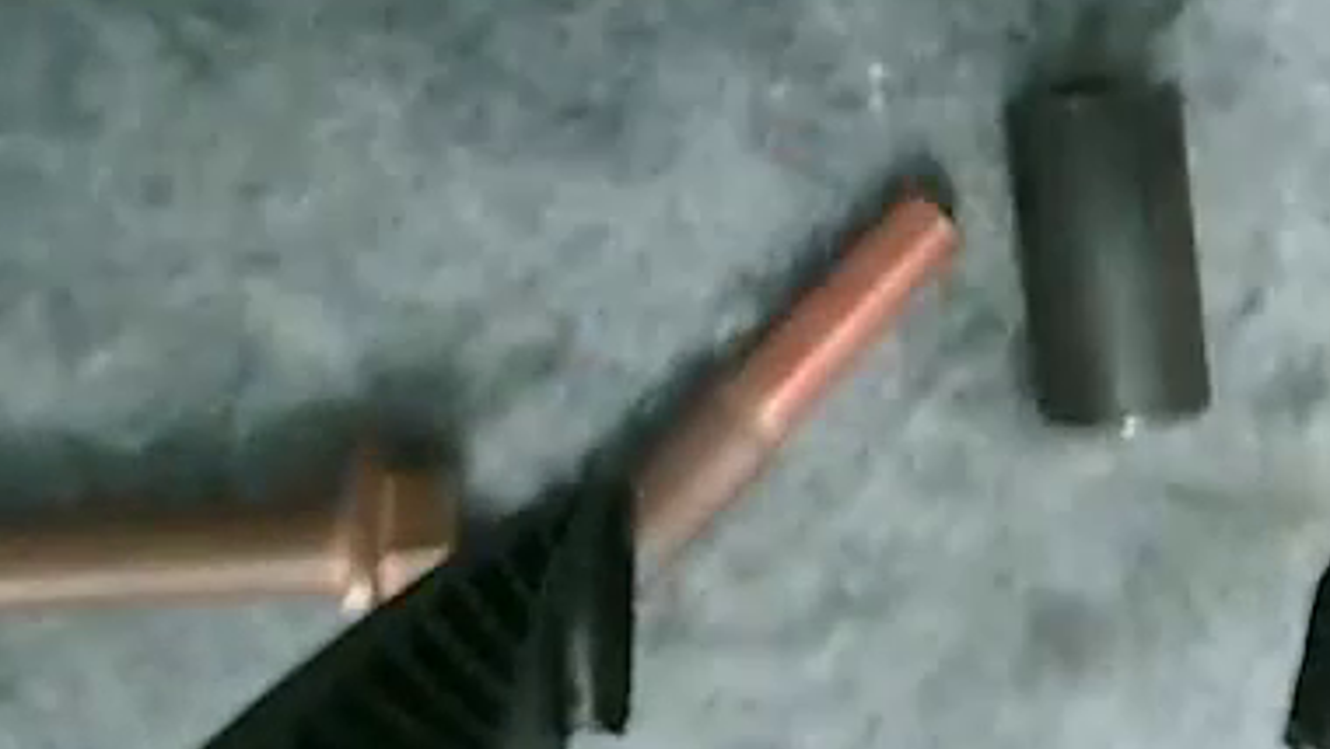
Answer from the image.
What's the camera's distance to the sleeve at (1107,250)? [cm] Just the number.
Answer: 15.8
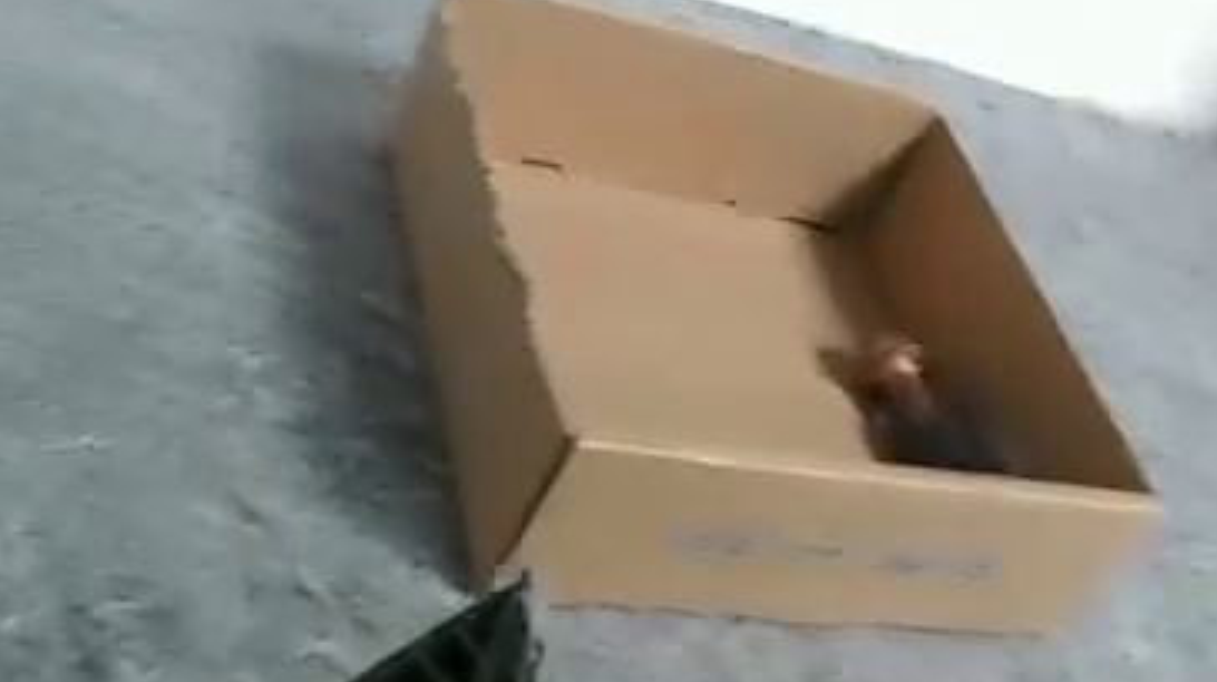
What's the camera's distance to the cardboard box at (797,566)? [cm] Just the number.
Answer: 32.2
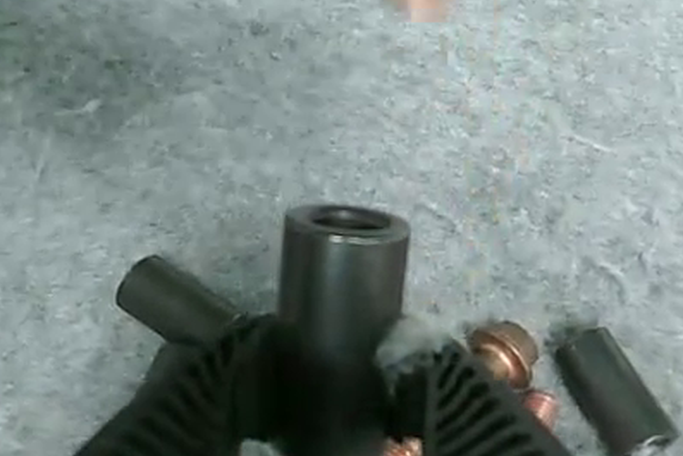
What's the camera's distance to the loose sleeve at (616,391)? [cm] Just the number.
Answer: 20.8
